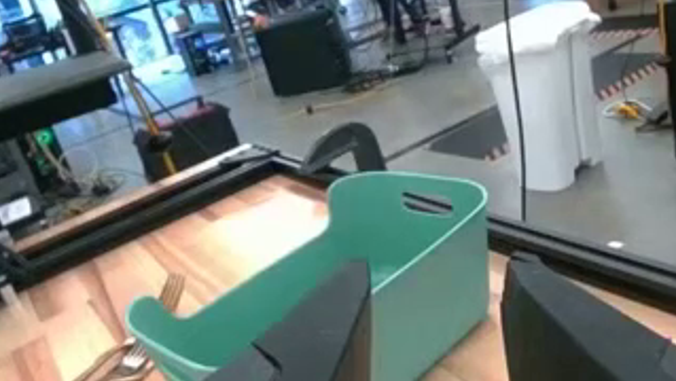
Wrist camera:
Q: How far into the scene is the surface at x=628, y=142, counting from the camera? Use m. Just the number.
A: 2.713
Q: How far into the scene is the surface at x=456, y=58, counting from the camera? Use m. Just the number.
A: 4.739
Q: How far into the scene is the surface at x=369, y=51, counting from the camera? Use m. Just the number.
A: 5.175
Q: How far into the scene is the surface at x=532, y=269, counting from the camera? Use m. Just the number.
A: 0.100
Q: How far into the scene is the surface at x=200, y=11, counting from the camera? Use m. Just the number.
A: 5.303
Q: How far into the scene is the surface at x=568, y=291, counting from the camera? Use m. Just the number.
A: 0.091
